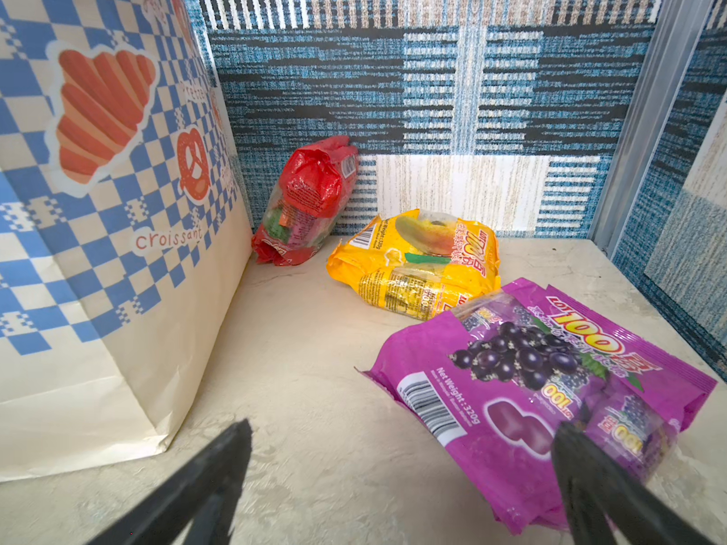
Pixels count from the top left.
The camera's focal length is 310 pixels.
In a NumPy image array indexed as img[row, col] with row 0 at the top, is the row index of the yellow packet at (420, 262) smaller than that of the magenta packet at (516, 364)?
a) yes b) no
Answer: a
Someone who gets it right says the magenta packet at (516, 364) is on which side of the gripper in the camera view, left or right?
a) right b) left
Answer: a
With only the camera's flash as light, would the magenta packet at (516, 364) receive more flash light than the yellow packet at (420, 262)?
a) yes b) no
Answer: a
